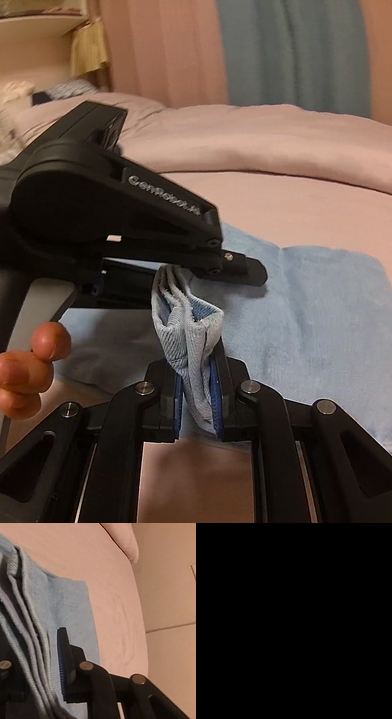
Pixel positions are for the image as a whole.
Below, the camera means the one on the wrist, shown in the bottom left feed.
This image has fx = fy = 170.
Q1. What distance is point (193, 627) from the camera at? Don't use digits.
A1. One thousand seventy-two millimetres

Q2. From the camera, how far is the pants seen at (19, 619)? Don't use digits.
A2. Seventy-nine millimetres

Q3. Let me know whether point (55, 573) is farther from the camera than 100 millimetres. Answer yes or no.
A3. Yes

Q4. Depth estimate for point (49, 564), please. Don't use digits.
A4. Two hundred twelve millimetres

Q5. Between point (133, 654) and point (43, 658), which is nearer the lens?
A5. Point (43, 658)

Q6. Camera-to-point (112, 651) range? Don't use digits.
A6. Three hundred seventy-one millimetres

Q7. Where along the depth axis is point (67, 553), counting from the camera? Don't use digits.
A7. Two hundred sixty-two millimetres

